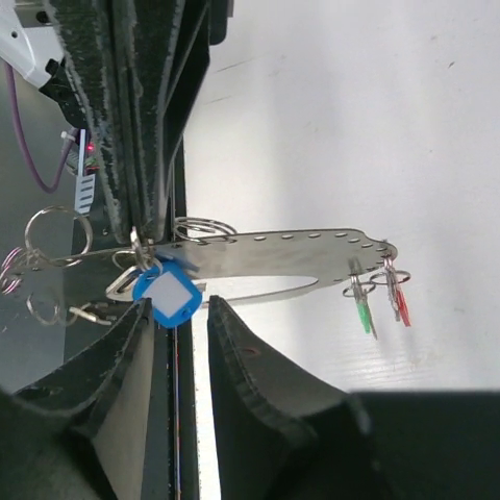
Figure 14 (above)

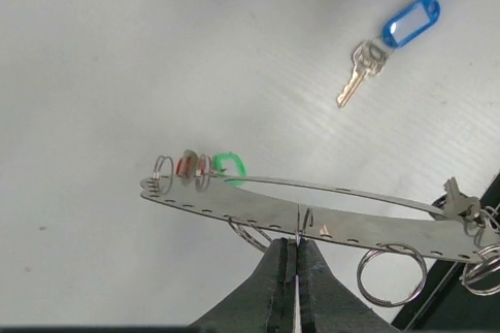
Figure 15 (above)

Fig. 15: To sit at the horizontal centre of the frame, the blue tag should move left.
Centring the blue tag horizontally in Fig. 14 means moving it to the right.
